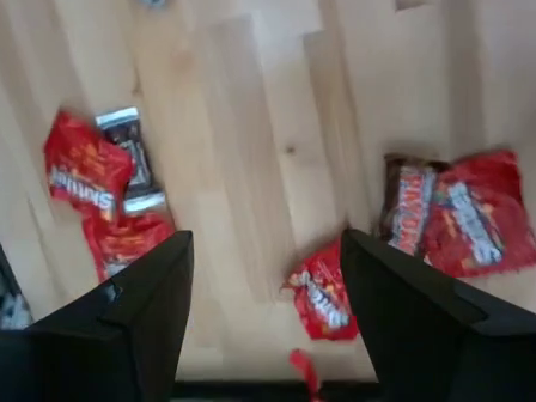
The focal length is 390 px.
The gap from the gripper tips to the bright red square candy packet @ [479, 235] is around 20.6 centimetres.
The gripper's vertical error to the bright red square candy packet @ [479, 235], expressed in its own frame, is 6.4 centimetres down.
